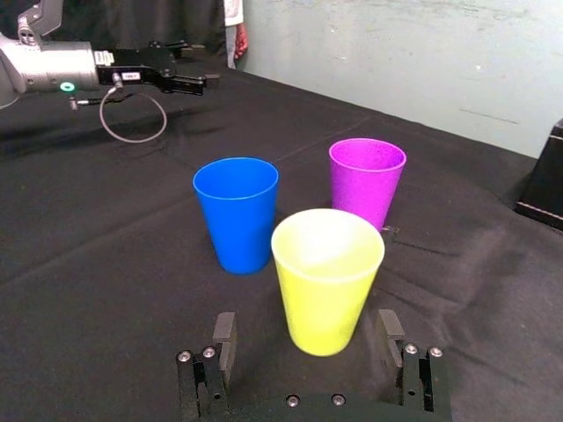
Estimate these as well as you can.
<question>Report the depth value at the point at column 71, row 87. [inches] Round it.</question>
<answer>about 16 in</answer>
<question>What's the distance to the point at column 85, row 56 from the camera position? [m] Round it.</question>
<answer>about 0.41 m</answer>
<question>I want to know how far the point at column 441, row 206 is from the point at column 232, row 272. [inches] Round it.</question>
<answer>about 9 in</answer>
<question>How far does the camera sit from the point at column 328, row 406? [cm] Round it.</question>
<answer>about 12 cm</answer>
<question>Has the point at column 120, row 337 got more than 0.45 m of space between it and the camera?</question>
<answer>no</answer>
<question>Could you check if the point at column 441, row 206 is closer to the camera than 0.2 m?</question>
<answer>no</answer>
